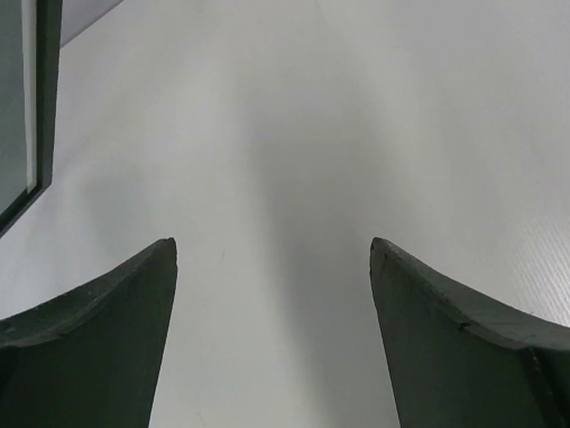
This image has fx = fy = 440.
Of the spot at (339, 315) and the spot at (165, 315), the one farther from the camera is the spot at (339, 315).
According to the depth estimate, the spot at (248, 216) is 465 millimeters from the camera.
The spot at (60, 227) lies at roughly 586 millimeters from the camera.
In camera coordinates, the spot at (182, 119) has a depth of 518 millimeters.
